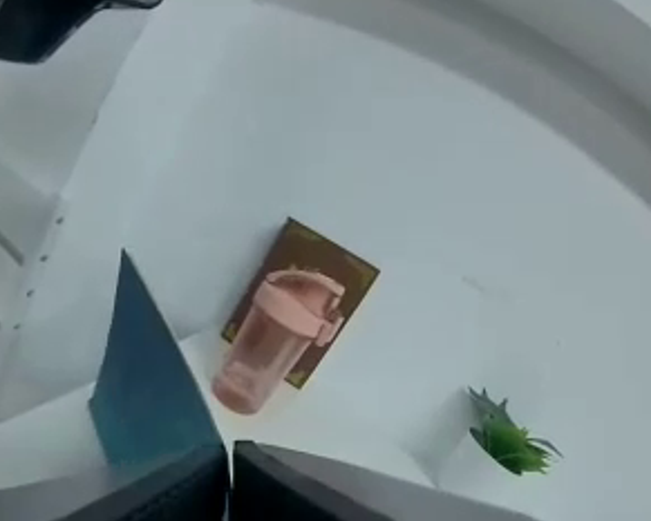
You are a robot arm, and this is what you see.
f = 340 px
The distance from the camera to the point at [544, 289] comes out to 522 millimetres.
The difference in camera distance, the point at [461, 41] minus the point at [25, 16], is 400 millimetres.
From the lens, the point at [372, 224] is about 542 millimetres away.
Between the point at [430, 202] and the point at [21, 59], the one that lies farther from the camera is the point at [430, 202].
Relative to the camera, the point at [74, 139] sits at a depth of 382 millimetres.
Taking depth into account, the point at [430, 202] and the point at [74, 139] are 541 millimetres apart.
